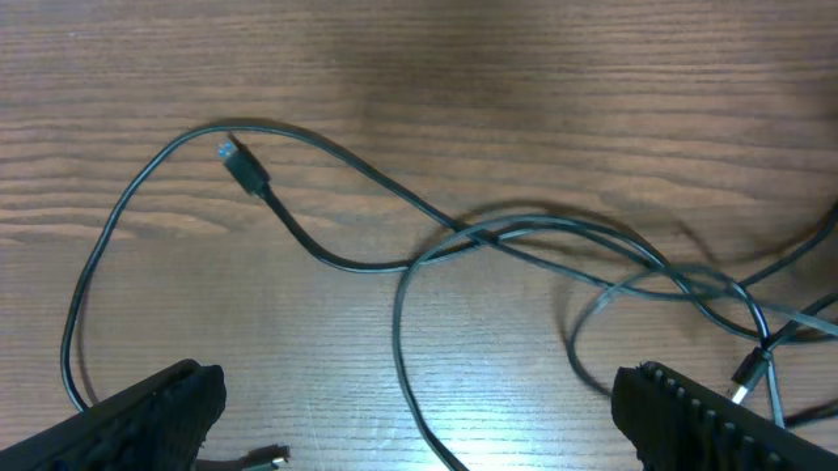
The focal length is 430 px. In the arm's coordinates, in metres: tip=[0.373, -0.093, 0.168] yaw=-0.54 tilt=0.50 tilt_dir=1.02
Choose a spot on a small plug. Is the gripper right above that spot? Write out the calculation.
Small plug: pixel (752, 370)
Going straight down, the gripper lands at: (418, 300)
Error right in the picture ≈ 0.213 m
Error up in the picture ≈ -0.042 m
Picture right, in the arm's axes = (cos(yaw), sin(yaw)) = (cos(-0.54), sin(-0.54)) = (0.858, -0.514)
Picture up, in the arm's axes = (-sin(yaw), cos(yaw)) = (0.514, 0.858)
Move = error right × picture right + error up × picture up = 0.213 × (0.858, -0.514) + (-0.042) × (0.514, 0.858) = (0.161, -0.146) m
Goal = tip + move = (0.373, -0.093) + (0.161, -0.146) = (0.534, -0.239) m
Length of the move = √(0.161² + (-0.146)²) = 0.217 m
Lined up (within 0.02 m)? 0.217 ≥ 0.02, so no
